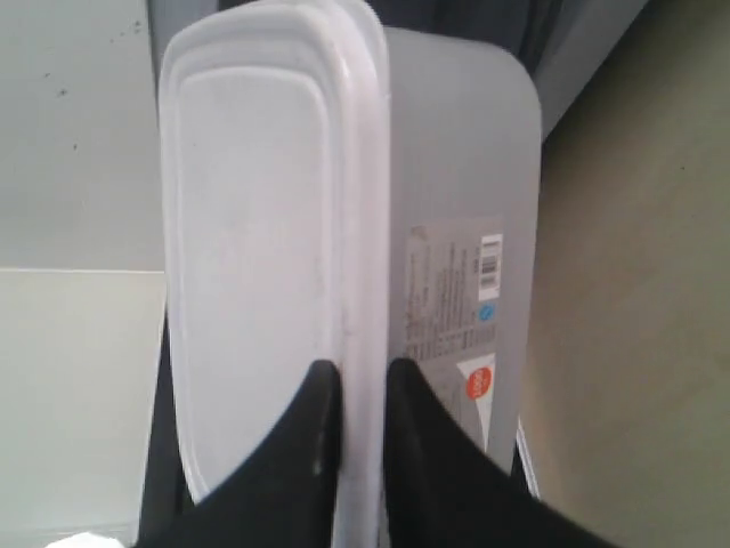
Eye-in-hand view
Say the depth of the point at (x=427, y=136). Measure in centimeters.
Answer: 12.0
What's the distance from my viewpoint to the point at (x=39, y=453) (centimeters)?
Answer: 86.0
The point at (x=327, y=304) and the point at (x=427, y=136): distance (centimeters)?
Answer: 4.2
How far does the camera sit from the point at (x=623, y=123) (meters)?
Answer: 0.326
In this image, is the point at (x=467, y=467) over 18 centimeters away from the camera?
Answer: no
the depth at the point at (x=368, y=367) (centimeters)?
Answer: 11.2
